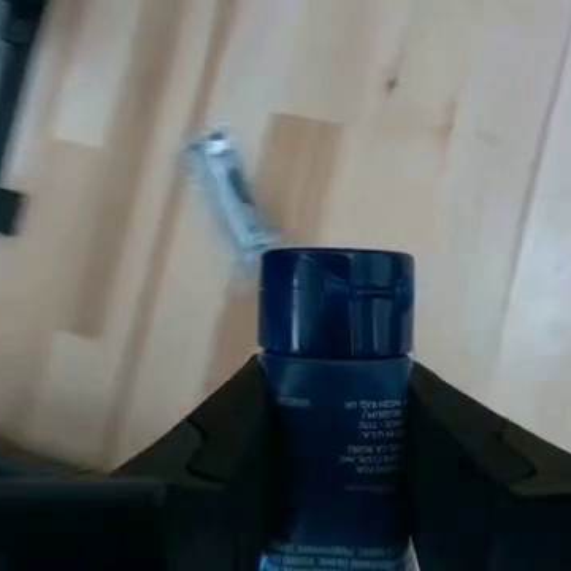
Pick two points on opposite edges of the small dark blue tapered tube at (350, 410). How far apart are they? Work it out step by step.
Physical span ≈ 2.1 cm
Edge pixels: (276, 410), (403, 410)
Span in pixels = 403 - 276 = 127 px
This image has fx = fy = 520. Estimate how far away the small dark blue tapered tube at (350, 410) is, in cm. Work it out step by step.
Distance from the camera = focal length × physical span / span in pixels = 520 × 2.1 / 127 = 8.6 cm
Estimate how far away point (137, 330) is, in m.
0.269
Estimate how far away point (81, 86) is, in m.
0.282
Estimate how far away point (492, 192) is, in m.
0.246
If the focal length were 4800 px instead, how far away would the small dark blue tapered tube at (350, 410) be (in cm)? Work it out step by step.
Distance from the camera = focal length × physical span / span in pixels = 4800 × 2.1 / 127 = 79.4 cm
